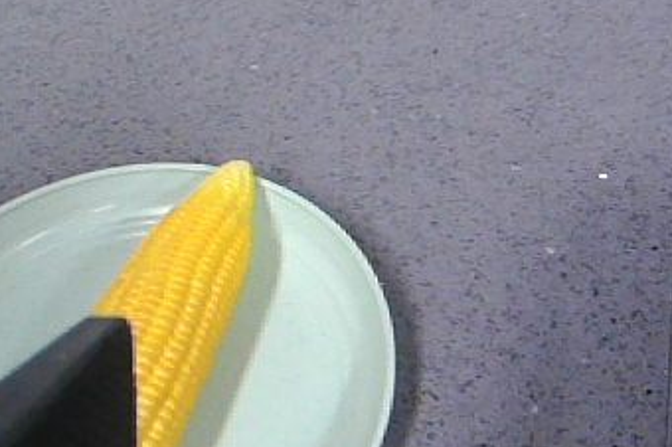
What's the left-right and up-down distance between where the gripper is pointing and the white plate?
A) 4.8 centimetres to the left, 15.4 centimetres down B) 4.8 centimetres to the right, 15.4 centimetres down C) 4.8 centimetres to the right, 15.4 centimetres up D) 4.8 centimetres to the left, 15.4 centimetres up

A

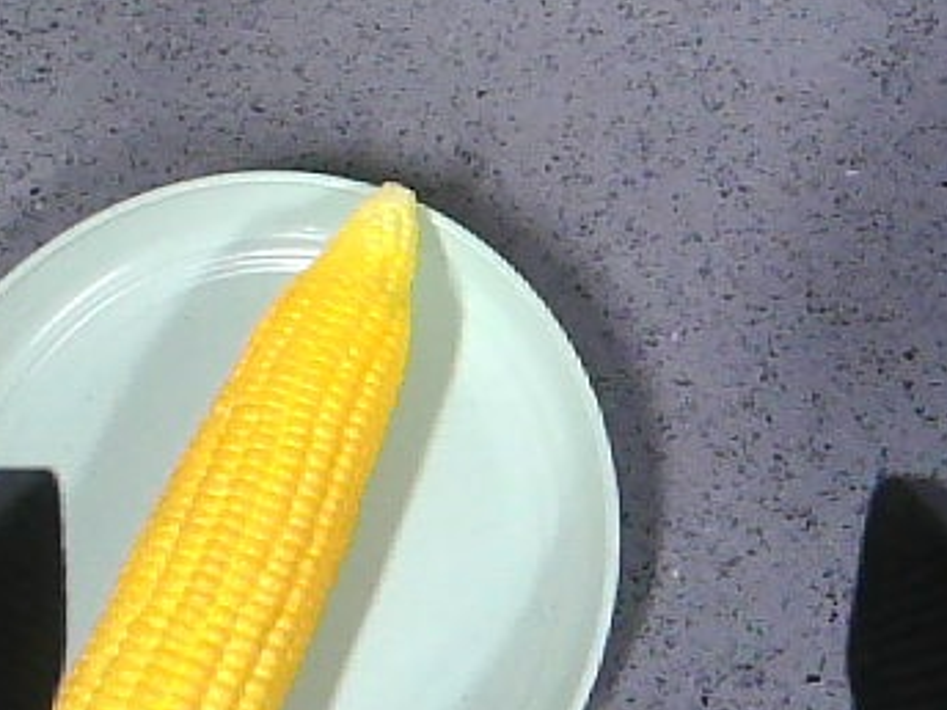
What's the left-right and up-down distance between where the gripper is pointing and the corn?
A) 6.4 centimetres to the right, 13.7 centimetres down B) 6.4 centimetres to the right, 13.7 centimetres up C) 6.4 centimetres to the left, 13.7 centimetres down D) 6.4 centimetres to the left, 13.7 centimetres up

C

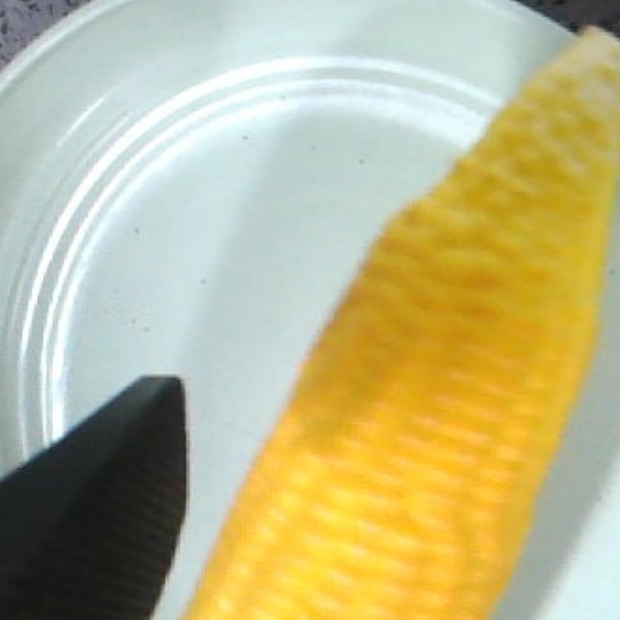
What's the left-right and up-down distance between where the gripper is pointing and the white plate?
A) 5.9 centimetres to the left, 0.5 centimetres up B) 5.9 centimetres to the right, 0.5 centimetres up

A

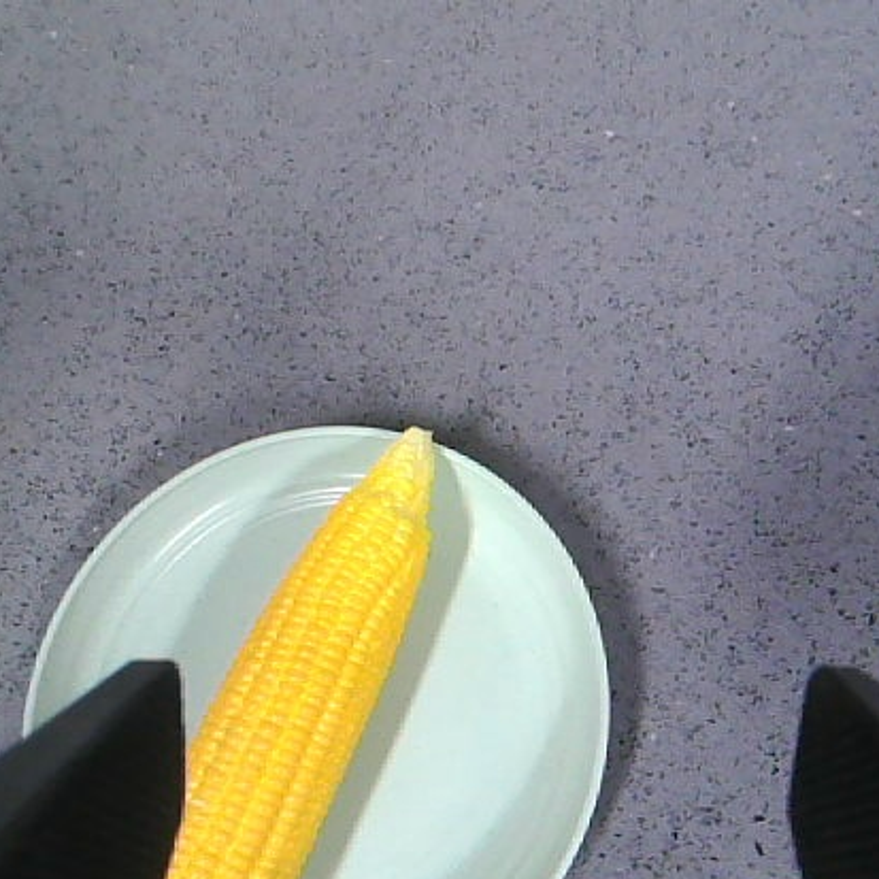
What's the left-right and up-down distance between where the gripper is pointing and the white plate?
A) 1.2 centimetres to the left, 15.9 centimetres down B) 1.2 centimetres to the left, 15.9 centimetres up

A

